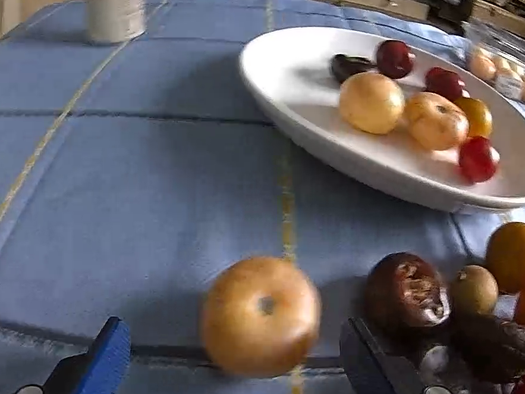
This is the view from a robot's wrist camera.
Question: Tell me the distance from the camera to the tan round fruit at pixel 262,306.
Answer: The tan round fruit at pixel 262,306 sits 119 millimetres from the camera.

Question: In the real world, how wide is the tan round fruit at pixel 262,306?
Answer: Measured across, the tan round fruit at pixel 262,306 comes to 40 millimetres.

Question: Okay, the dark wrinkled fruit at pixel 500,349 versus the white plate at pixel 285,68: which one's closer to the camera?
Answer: For the dark wrinkled fruit at pixel 500,349 versus the white plate at pixel 285,68, closer to the camera is the dark wrinkled fruit.

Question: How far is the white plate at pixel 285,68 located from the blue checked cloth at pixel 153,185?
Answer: In the real scene, the white plate at pixel 285,68 and the blue checked cloth at pixel 153,185 are separated by 161 millimetres, point to point.

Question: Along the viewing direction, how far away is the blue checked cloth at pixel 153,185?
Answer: Relative to the camera, the blue checked cloth at pixel 153,185 sits at a depth of 195 millimetres.

